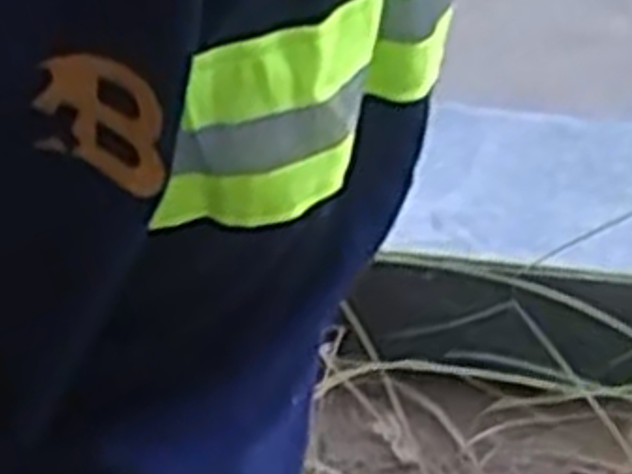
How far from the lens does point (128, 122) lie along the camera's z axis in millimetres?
280

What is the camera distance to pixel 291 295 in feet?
1.158

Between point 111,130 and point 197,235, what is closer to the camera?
point 111,130

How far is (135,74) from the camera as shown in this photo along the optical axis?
269mm

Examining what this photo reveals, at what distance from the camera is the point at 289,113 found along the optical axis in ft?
0.966

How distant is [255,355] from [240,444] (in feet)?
0.093

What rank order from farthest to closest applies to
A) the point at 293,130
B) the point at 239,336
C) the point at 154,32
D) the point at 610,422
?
the point at 610,422 > the point at 239,336 > the point at 293,130 > the point at 154,32

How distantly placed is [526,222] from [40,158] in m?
0.590

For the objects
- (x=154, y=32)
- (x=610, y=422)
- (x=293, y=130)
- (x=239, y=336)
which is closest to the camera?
(x=154, y=32)

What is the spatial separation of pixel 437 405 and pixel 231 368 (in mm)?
514

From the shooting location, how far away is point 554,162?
88.4 cm

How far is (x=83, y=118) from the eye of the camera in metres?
0.286

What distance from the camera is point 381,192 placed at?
13.95 inches

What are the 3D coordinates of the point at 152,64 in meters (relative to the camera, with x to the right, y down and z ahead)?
(-0.031, -0.033, 0.267)

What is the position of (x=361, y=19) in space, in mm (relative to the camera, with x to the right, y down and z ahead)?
(10, -47, 293)

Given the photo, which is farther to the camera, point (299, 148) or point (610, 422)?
point (610, 422)

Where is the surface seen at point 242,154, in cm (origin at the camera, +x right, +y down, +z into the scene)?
(-1.6, -1.8, 29.9)

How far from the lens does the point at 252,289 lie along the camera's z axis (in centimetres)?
34.0

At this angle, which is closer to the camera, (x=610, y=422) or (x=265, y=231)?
(x=265, y=231)

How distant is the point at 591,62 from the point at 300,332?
1376 millimetres

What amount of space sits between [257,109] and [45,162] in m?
0.047

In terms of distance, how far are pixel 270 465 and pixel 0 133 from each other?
0.142 m

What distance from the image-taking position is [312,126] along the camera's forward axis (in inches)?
11.76
